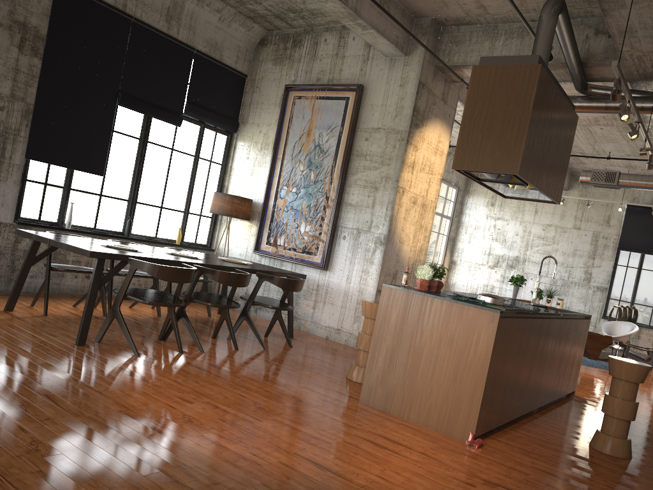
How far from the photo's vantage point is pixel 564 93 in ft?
19.7

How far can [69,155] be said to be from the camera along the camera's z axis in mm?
8375

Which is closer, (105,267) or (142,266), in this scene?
(142,266)

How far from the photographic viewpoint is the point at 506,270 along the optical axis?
18.9 m

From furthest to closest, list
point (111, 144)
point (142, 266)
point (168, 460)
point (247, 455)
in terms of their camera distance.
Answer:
point (111, 144), point (142, 266), point (247, 455), point (168, 460)

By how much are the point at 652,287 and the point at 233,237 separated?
12.7 metres

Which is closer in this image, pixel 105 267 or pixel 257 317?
pixel 105 267

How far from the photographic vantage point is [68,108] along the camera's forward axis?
8.23 metres

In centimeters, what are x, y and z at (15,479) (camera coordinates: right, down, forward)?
(-165, 115, 301)

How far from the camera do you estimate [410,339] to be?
5.59 metres

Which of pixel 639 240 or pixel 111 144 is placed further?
pixel 639 240

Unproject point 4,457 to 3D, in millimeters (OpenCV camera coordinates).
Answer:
(-1831, 1106, 3217)

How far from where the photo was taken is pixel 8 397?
4114 mm

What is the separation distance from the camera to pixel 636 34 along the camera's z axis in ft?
21.8

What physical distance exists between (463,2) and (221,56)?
4.47m

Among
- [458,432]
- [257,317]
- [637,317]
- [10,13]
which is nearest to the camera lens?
[458,432]

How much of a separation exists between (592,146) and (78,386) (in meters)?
13.7

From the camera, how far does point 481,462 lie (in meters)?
4.74

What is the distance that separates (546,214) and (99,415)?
1693cm

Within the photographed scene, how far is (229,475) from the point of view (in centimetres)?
357

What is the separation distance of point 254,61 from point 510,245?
454 inches

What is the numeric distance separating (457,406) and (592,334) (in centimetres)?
821

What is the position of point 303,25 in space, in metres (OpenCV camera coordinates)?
(-0.42, -4.24, 10.10)
